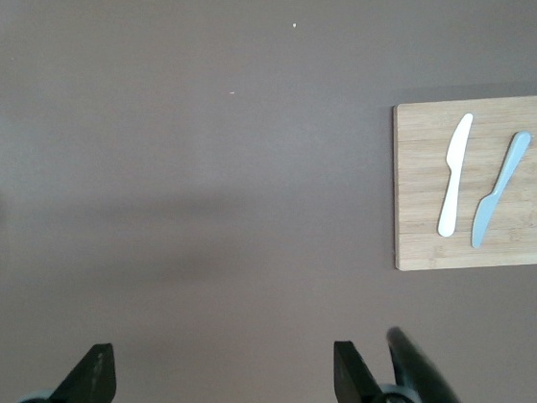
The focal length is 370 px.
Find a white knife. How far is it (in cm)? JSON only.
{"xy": [458, 142], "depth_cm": 51.4}
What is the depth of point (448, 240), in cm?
53.3
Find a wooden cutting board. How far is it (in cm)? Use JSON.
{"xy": [518, 239], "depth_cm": 53.1}
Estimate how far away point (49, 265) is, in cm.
56.2
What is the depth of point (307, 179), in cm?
53.8
